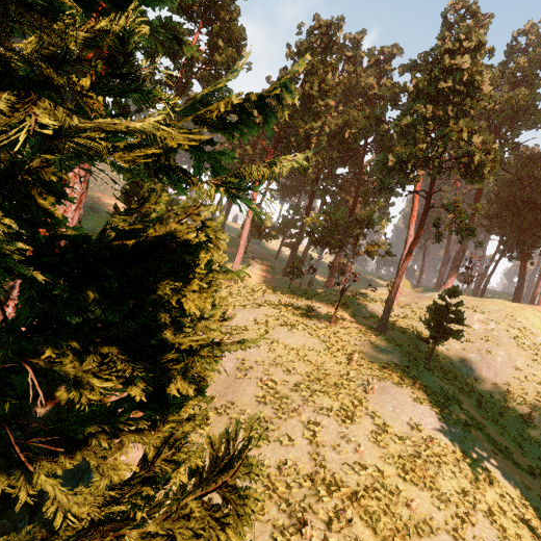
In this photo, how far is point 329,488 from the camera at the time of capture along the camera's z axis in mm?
12036

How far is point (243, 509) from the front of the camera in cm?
400

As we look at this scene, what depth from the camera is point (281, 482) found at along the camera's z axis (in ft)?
40.6

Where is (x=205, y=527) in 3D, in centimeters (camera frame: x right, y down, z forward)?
(-74, 293, 401)

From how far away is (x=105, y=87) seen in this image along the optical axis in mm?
2551

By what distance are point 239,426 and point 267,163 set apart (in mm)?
4458

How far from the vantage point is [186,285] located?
195 inches

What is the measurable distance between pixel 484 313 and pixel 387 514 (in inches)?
1061

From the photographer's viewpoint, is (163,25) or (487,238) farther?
(487,238)

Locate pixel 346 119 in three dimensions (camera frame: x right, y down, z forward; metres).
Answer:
(9.80, -19.39, 41.20)

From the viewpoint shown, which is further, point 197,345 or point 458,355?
point 458,355

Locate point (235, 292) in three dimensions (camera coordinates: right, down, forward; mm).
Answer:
(-3343, 2098, 32680)

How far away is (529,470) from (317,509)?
14005mm

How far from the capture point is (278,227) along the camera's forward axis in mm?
60883

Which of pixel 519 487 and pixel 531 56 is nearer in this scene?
pixel 519 487

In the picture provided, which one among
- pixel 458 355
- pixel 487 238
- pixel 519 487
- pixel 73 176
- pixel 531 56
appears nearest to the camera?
pixel 73 176

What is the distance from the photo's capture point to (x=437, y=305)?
79.9 feet

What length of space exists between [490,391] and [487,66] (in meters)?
32.8

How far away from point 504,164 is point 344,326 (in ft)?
143

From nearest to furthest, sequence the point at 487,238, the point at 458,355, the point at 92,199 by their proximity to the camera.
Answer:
the point at 458,355, the point at 92,199, the point at 487,238

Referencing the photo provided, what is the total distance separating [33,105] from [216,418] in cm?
1561

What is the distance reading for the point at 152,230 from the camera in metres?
5.30

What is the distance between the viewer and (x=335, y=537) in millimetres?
10653
